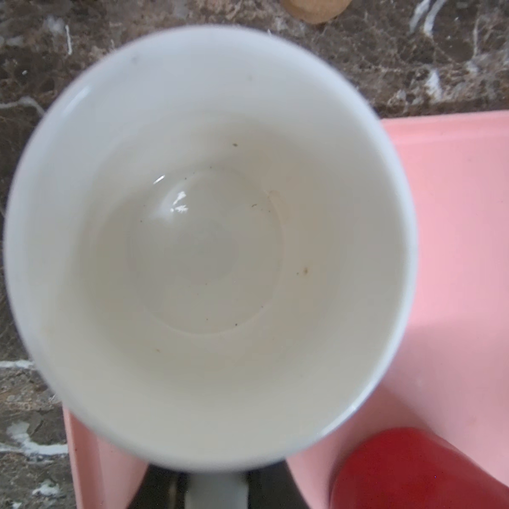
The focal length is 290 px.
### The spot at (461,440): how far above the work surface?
0.0 in

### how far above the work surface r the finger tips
2.4 in

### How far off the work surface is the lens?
5.9 in

